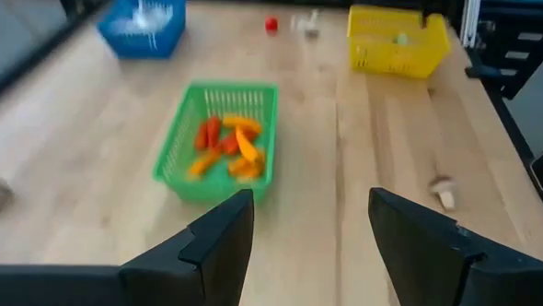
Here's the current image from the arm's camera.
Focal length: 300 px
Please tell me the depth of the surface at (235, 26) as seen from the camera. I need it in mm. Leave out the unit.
583
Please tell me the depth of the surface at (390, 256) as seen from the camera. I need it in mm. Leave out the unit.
87
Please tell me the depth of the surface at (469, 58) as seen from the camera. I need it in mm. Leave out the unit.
507
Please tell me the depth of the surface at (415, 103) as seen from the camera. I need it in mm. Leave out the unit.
430
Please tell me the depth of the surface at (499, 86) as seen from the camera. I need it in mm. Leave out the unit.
457
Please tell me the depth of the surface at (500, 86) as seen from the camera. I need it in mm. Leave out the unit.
457
